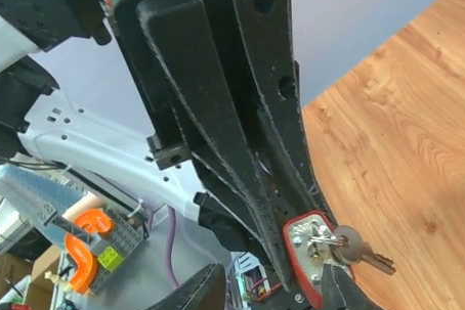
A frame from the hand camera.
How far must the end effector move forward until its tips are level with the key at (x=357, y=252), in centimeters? 1.4 centimeters
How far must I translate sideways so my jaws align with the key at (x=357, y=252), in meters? 0.033 meters right
